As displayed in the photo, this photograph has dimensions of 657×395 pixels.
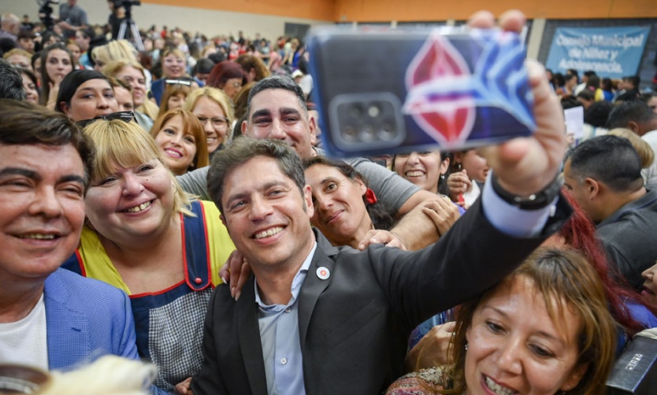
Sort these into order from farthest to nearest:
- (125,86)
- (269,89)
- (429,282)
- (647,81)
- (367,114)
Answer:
(647,81) → (125,86) → (269,89) → (429,282) → (367,114)

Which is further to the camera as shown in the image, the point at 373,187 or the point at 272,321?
the point at 373,187

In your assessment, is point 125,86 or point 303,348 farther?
point 125,86

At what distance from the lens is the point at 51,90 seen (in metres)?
4.73

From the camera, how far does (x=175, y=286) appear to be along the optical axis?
5.81 feet

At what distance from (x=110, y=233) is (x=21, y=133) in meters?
0.66

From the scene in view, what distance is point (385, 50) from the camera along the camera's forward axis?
0.70 metres

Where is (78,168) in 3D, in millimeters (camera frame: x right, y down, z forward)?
(-709, -82, 1291)

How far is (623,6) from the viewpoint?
40.2 ft

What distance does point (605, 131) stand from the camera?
16.5 feet

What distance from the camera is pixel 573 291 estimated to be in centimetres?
119

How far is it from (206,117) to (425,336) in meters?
2.53

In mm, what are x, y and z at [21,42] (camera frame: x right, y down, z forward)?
(-5503, -2790, 8164)

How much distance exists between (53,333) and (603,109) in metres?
6.22

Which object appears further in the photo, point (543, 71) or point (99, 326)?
point (99, 326)

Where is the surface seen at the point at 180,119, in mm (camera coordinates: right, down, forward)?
(-995, -523, 3066)

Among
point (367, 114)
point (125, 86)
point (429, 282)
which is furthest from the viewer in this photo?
point (125, 86)

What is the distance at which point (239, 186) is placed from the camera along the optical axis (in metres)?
1.55

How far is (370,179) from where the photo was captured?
2469 millimetres

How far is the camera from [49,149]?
48.3 inches

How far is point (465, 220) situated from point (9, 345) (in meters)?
1.26

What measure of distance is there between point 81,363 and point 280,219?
0.73 metres

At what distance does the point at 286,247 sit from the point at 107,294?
624mm
